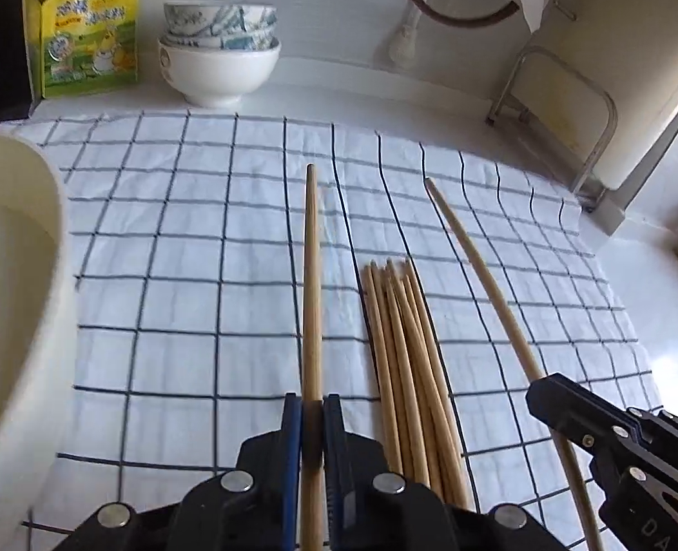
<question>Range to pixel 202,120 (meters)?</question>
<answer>approx. 0.339m</answer>
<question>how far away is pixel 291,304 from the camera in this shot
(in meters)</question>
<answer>approx. 0.241m</answer>
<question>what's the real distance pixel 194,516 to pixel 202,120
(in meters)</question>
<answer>approx. 0.354m</answer>
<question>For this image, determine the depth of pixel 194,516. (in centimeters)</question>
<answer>approx. 5.8cm</answer>
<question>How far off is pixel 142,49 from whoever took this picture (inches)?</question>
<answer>approx. 15.2in</answer>
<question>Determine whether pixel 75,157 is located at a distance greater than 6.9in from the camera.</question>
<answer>yep</answer>
